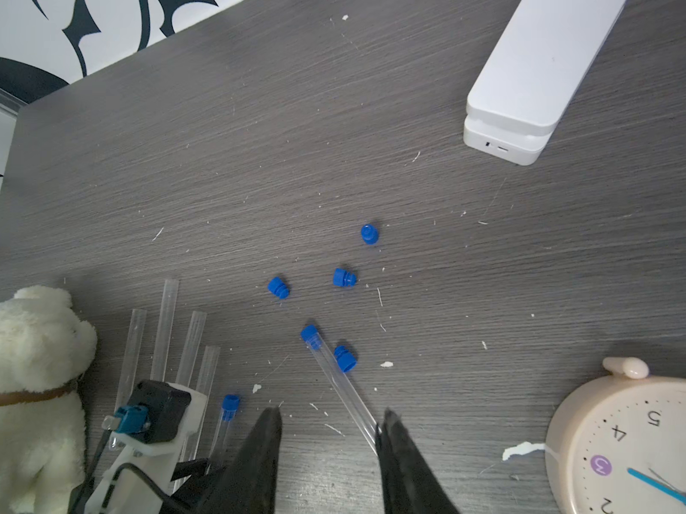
With respect to the gripper tips, the lateral displacement of the cream clock at (654, 445) is 0.185 meters right.
Aiming the tool tip at the white box at (554, 36) without moving forward requires 0.160 meters right and 0.131 meters up.
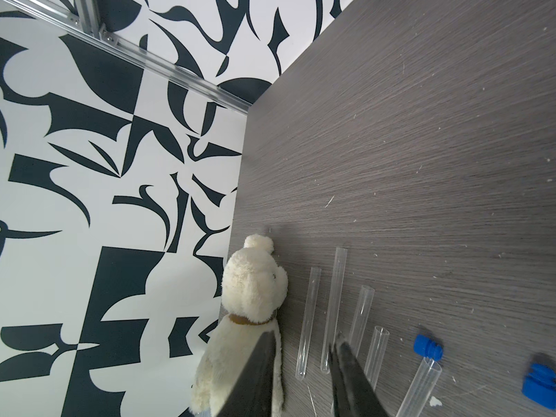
With respect to the gripper tips, the lateral displacement of the plush dog at (253, 278) is 0.085 meters left.
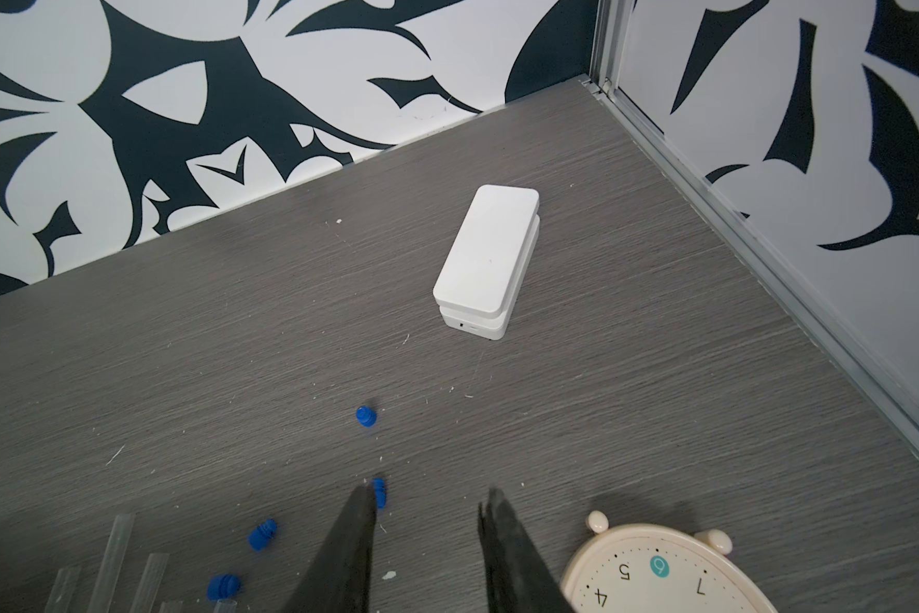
With respect to the gripper tips, the lateral displacement of the cream clock at (648, 568) is 0.130 meters right.
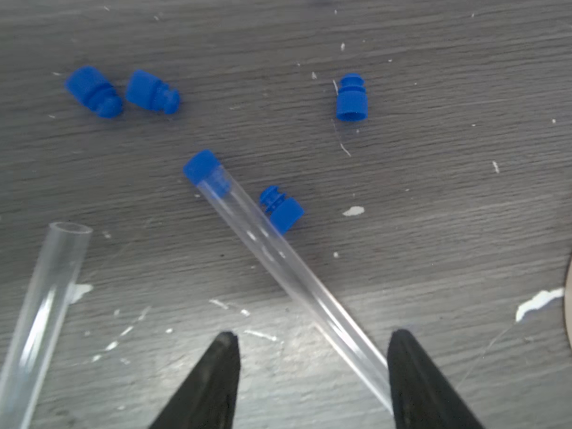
With respect to the gripper tips, the lateral displacement of the test tube at (65, 245) is 0.113 meters left.
